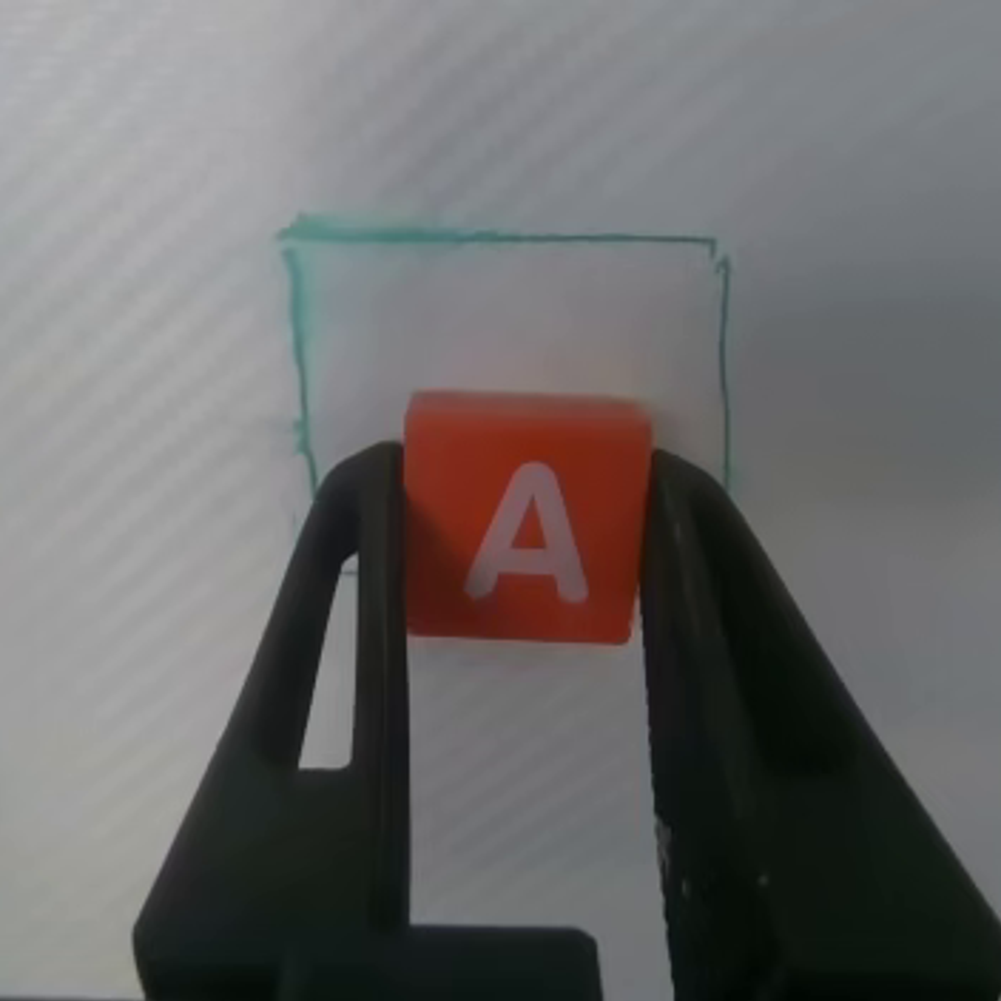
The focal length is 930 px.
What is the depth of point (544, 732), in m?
0.141
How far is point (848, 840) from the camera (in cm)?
7.4
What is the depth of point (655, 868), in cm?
14.9
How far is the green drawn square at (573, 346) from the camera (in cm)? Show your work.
Actual size ~ 5.7 cm
Endpoints: (295, 348), (724, 345)
Size in pixels = sqrt((724 - 295)**2 + (348 - 345)**2) = 429 px
Depth = focal length * actual size / size in pixels = 930 * 5.7 / 429 = 12.4 cm
